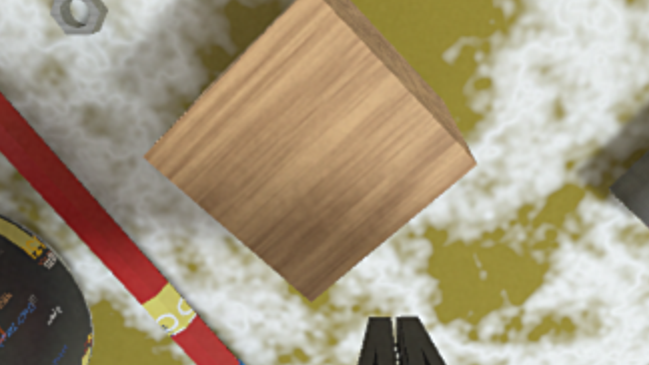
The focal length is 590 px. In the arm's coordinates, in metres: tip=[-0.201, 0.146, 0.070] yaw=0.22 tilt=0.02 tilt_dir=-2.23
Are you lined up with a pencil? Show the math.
Pencil: at (81, 211)
Spot straight below the gripper: (385, 249)
Error right in the picture ≈ -0.074 m
Error up in the picture ≈ 0.017 m
Picture right, in the arm's axes = (cos(yaw), sin(yaw)) = (cos(0.22), sin(0.22)) = (0.976, 0.218)
Picture up, in the arm's axes = (-sin(yaw), cos(yaw)) = (-0.218, 0.976)
Move = error right × picture right + error up × picture up = -0.074 × (0.976, 0.218) + 0.017 × (-0.218, 0.976) = (-0.076, 0.000) m
Goal = tip + move = (-0.201, 0.146) + (-0.076, 0.000) = (-0.277, 0.146) m
Distance to move = √((-0.076)² + 0.000²) = 0.076 m
Lined up (within 0.02 m)? 0.076 ≥ 0.02, so no
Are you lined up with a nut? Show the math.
Nut: at (67, 17)
Spot straight below the gripper: (385, 249)
Error right in the picture ≈ -0.073 m
Error up in the picture ≈ 0.062 m
Picture right, in the arm's axes = (cos(yaw), sin(yaw)) = (cos(0.22), sin(0.22)) = (0.976, 0.218)
Picture up, in the arm's axes = (-sin(yaw), cos(yaw)) = (-0.218, 0.976)
Move = error right × picture right + error up × picture up = -0.073 × (0.976, 0.218) + 0.062 × (-0.218, 0.976) = (-0.085, 0.045) m
Goal = tip + move = (-0.201, 0.146) + (-0.085, 0.045) = (-0.286, 0.191) m
Distance to move = √((-0.085)² + 0.045²) = 0.096 m
Lined up (within 0.02 m)? 0.096 ≥ 0.02, so no
